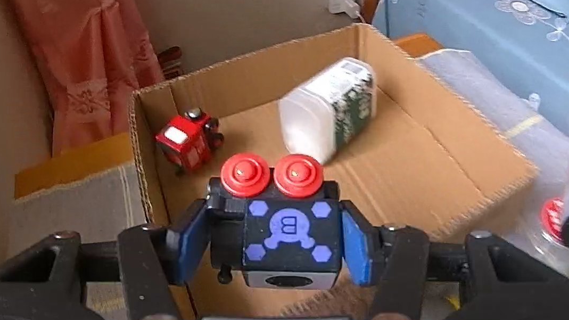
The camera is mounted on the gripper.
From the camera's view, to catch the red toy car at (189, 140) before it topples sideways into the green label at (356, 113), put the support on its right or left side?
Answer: right
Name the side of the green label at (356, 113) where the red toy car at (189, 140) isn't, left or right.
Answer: right
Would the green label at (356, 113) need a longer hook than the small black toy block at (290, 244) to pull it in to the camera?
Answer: yes
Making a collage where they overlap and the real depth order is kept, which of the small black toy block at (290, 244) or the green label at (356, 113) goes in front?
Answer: the small black toy block
